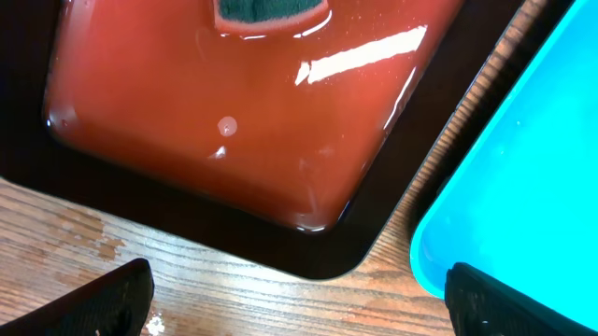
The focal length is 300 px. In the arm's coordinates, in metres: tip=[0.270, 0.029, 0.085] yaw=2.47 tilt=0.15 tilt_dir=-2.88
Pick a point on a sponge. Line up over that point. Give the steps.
Sponge: at (244, 17)
Going straight down, the gripper lands at: (285, 176)
Error right in the image ~ -0.018 m
Error up in the image ~ 0.081 m
Image right, in the arm's axes = (cos(yaw), sin(yaw)) = (cos(2.47), sin(2.47)) = (-0.783, 0.622)
Image up, in the arm's axes = (-sin(yaw), cos(yaw)) = (-0.622, -0.783)
Move = error right * image right + error up * image up = -0.018 * (-0.783, 0.622) + 0.081 * (-0.622, -0.783) = (-0.036, -0.075) m
New position = tip + move = (0.270, 0.029) + (-0.036, -0.075) = (0.234, -0.046) m
Length of the move = sqrt((-0.036)**2 + (-0.075)**2) = 0.083 m
Lined up to begin with (within 0.02 m)? 0.083 >= 0.02, so no
